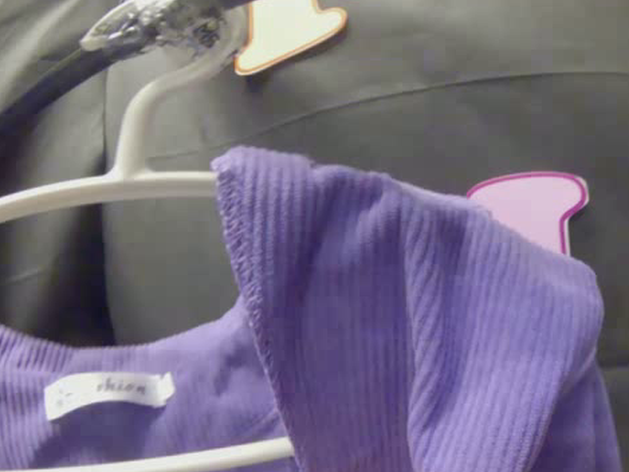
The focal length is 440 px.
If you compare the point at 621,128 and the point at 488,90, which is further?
the point at 488,90

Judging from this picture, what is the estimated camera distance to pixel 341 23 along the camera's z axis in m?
0.501

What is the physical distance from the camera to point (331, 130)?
1.626ft

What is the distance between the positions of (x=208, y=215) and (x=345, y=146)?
0.180 m

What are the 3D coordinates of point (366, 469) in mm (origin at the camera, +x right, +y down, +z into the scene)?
(11, 78, 111)

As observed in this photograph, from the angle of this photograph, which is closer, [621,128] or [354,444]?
[354,444]

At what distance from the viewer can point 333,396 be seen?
11.5 centimetres

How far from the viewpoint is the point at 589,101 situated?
37.6 centimetres

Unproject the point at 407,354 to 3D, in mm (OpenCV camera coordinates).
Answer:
(26, 39, 117)

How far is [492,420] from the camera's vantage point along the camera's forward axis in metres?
0.097

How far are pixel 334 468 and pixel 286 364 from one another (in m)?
0.039

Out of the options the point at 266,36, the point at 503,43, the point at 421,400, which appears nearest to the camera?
the point at 421,400

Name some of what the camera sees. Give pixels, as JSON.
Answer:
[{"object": "white hanger", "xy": [51, 197]}]

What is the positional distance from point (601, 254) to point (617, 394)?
0.186 m

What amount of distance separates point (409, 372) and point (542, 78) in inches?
16.96

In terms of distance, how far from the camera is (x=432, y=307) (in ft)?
0.379

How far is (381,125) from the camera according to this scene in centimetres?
47.2

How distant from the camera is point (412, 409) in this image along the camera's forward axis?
0.359 feet
